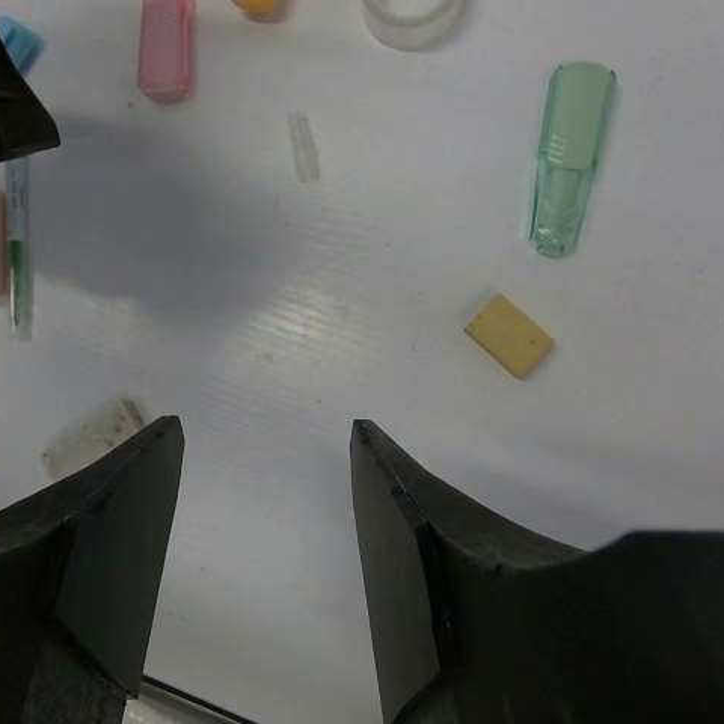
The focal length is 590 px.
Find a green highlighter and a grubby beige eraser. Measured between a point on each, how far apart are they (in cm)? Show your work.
Green highlighter: pixel (573, 151), depth ≈ 25.8 cm
Grubby beige eraser: pixel (94, 435), depth ≈ 30.1 cm
Offset in the image plane ≈ 25.9 cm
Depth offset = 30.1 - 25.8 = 4.3 cm
Straight-line distance = √(offset in the image plane² + depth offset²) = √(25.9² + 4.3²) = 26.3 cm
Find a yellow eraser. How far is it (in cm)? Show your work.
Position in the image: (510, 337)
Edges: (482, 310), (538, 362)
Apparent size = √((538 - 482)² + (362 - 310)²) = 76 px
Actual size ≈ 3.3 cm
Depth = focal length · actual size / apparent size = 590 · 3.3 / 76 = 25.6 cm
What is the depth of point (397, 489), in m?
0.096
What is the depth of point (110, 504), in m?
0.093
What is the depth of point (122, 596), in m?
0.100
